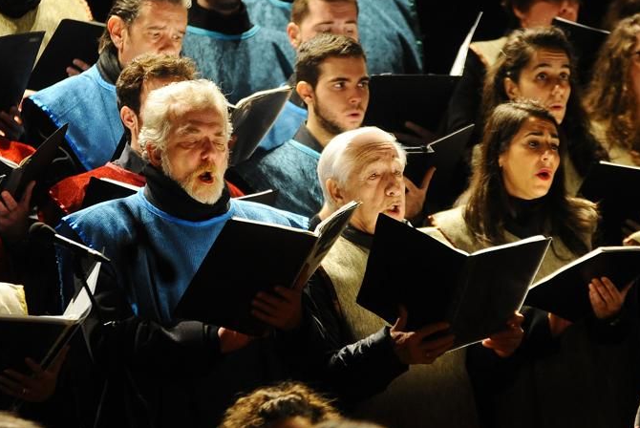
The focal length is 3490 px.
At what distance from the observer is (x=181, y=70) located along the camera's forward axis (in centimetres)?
1086

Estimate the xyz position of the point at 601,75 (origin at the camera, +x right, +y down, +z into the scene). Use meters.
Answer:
(1.02, -0.50, 12.65)

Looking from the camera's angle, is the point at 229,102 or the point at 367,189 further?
the point at 229,102

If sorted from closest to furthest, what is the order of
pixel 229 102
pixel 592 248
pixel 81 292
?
1. pixel 81 292
2. pixel 592 248
3. pixel 229 102

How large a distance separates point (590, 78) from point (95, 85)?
2.09m

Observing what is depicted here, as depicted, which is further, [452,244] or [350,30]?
[350,30]

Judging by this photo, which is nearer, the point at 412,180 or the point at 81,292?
the point at 81,292

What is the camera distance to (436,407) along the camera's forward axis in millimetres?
9915

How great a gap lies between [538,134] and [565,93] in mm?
1436

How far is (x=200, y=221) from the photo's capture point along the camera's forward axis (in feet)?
32.5

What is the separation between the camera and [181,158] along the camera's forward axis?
984cm

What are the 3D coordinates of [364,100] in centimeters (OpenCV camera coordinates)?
(15, -38, 1172)

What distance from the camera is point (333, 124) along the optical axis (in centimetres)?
1172

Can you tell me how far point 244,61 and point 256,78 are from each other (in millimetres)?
94

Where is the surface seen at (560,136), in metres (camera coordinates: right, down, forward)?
(0.82, -0.27, 11.91)

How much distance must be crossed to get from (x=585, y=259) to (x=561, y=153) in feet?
5.98

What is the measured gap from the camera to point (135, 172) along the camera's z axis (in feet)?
36.0

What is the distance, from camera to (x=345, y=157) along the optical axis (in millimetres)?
10125

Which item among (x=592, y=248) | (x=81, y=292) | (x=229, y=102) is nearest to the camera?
(x=81, y=292)

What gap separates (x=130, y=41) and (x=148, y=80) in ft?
3.59

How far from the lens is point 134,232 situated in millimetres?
9731

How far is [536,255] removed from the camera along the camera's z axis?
30.0 feet

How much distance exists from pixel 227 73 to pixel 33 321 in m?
5.17
